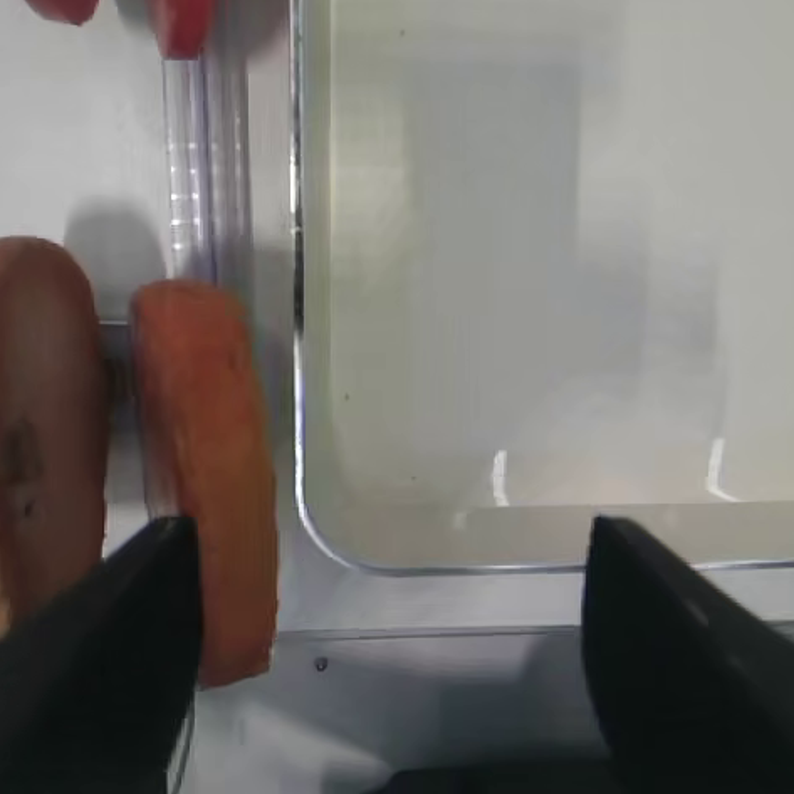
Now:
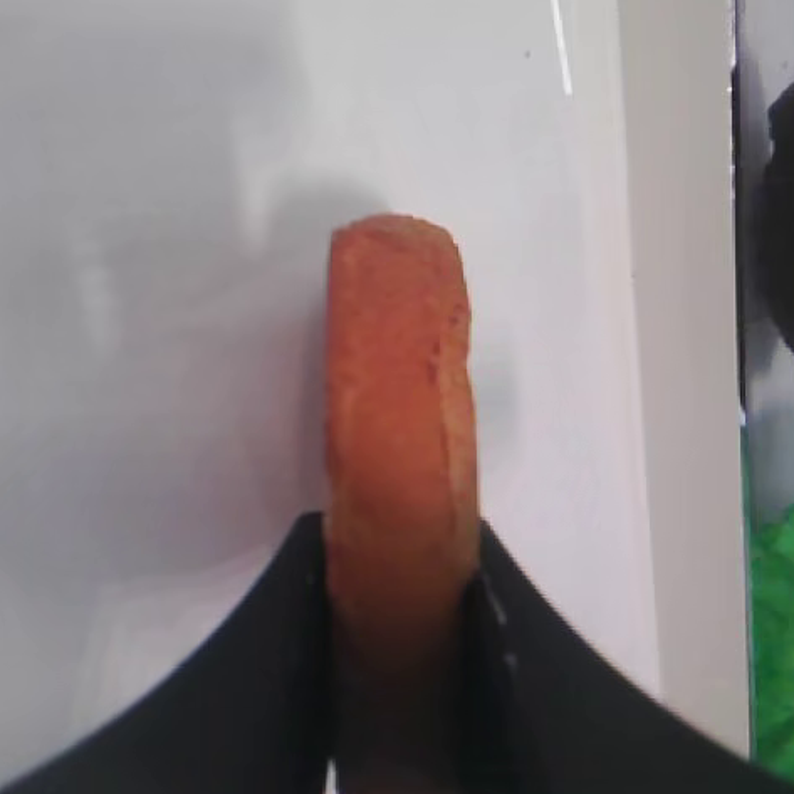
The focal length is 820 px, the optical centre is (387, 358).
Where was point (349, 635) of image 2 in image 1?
moved
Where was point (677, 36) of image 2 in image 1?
out of view
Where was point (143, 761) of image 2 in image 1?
on the gripper
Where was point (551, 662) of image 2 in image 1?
on the gripper
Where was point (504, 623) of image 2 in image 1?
on the gripper
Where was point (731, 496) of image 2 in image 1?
out of view
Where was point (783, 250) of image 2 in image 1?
out of view
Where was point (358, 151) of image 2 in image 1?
out of view
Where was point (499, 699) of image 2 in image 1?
on the gripper
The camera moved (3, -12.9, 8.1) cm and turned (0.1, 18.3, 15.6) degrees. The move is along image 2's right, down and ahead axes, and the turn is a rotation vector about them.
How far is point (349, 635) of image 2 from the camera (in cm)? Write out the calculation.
Same point in image 1: it moved, so can't triangulate
Depth by eye ≈ 9.2 cm
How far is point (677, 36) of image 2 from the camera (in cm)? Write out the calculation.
Same point in image 1: out of view, so can't triangulate
Depth by eye ≈ 18.6 cm
